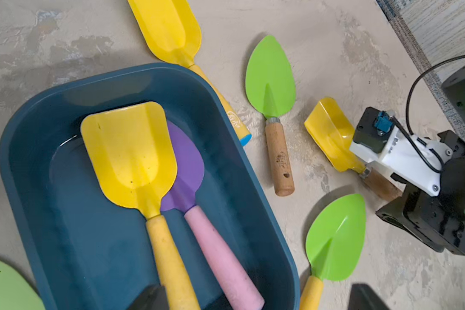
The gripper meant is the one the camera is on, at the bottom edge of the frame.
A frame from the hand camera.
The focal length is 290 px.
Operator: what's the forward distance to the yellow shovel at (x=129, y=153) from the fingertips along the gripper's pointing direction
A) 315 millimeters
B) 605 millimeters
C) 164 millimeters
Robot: C) 164 millimeters
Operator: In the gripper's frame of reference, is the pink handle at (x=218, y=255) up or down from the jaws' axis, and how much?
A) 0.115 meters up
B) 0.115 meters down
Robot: B) 0.115 meters down
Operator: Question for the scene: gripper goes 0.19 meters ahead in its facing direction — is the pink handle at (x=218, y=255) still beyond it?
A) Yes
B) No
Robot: B) No
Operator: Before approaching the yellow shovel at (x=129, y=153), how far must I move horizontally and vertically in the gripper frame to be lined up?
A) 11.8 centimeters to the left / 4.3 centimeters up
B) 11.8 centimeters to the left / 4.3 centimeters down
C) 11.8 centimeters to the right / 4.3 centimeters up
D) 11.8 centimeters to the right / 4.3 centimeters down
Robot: B) 11.8 centimeters to the left / 4.3 centimeters down
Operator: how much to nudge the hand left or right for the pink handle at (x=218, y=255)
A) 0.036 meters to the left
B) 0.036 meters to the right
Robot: A) 0.036 meters to the left
